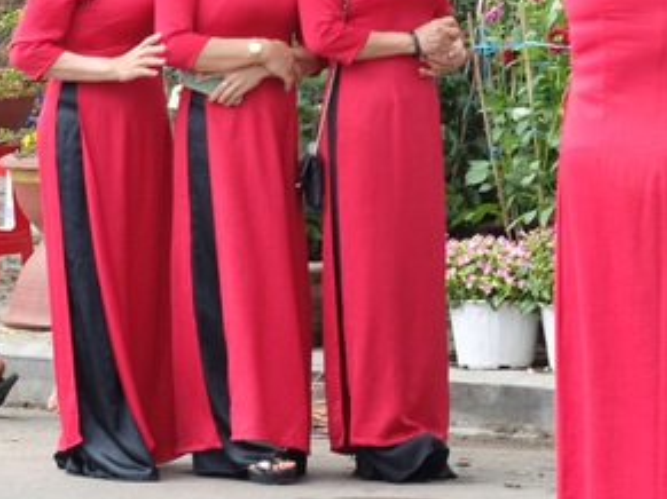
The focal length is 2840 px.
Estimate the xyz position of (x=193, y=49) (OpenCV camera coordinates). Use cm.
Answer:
(-38, -54, 763)

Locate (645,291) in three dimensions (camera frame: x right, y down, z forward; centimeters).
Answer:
(61, 8, 557)

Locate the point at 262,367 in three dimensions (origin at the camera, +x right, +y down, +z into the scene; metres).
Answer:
(-0.20, 0.32, 7.81)

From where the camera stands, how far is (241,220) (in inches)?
307

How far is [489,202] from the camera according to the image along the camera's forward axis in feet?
32.3

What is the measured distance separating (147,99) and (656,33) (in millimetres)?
2695

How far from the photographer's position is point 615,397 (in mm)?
5609

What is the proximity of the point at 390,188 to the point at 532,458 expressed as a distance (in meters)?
1.15

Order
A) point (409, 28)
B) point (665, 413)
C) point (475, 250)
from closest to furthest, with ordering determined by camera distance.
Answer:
1. point (665, 413)
2. point (409, 28)
3. point (475, 250)

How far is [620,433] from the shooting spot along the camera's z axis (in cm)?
560

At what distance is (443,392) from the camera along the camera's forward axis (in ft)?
25.8

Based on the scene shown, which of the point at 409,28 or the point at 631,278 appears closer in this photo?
the point at 631,278

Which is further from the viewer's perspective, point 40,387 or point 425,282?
point 40,387

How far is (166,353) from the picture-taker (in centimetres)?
808

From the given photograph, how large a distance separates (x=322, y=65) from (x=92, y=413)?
116cm

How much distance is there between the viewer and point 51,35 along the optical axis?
7799mm

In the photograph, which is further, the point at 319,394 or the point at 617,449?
the point at 319,394

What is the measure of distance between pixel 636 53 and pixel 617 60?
0.13 ft

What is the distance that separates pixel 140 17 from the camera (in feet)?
25.8

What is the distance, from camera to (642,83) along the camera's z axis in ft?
18.3

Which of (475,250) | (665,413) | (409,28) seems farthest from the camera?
(475,250)

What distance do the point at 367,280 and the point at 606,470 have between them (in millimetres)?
2213

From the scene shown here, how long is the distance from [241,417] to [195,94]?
90cm
